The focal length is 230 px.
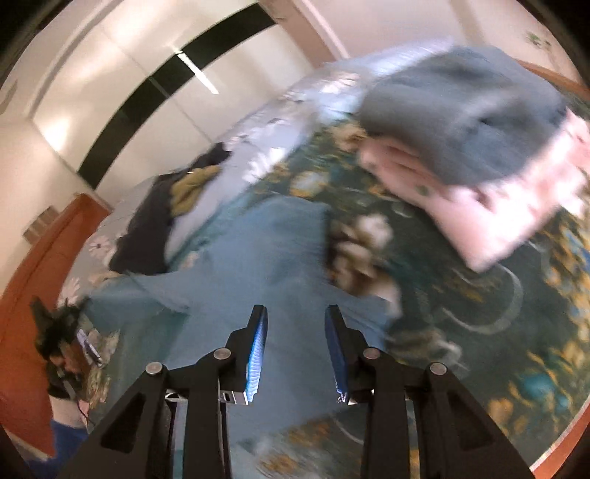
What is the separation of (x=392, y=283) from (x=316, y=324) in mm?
78

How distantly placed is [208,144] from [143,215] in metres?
1.310

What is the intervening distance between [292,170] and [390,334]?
36.5 centimetres

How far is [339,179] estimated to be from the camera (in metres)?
0.323

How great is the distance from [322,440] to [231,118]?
1.871 meters

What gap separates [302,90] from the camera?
2.691 feet

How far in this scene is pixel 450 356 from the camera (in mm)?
123

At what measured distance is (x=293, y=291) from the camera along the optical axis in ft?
0.616

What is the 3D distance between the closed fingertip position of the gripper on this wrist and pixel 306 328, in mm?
42

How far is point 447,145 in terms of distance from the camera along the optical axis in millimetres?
99

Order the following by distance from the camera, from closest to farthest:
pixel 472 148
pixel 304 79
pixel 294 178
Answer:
pixel 472 148 < pixel 294 178 < pixel 304 79

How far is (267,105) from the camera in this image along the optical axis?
40.22 inches

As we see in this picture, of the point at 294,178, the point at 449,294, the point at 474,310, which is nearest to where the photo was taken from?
the point at 474,310

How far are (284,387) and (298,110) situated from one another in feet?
1.950

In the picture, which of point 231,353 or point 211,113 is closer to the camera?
point 231,353

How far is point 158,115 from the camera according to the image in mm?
1262

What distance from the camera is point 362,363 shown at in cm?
7.3

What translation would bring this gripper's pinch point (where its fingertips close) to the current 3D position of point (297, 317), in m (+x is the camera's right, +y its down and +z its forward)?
(0.001, 0.014, 0.045)

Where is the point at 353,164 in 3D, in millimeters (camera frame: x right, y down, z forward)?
(92, -138, 324)

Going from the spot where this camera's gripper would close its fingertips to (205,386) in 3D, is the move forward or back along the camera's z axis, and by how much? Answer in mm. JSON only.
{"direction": "back", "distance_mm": 69}

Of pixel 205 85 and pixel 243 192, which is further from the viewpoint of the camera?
pixel 205 85

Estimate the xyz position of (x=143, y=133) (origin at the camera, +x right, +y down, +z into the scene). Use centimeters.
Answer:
(-117.4, -94.3, 129.8)

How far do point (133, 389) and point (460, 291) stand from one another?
20.8 cm

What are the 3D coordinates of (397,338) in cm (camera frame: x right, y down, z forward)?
(8.1, 6.6, 15.6)

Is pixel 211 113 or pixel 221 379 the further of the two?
pixel 211 113

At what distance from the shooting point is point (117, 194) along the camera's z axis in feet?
4.860

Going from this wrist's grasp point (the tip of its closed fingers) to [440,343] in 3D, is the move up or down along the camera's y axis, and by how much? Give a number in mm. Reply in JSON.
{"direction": "down", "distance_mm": 30}
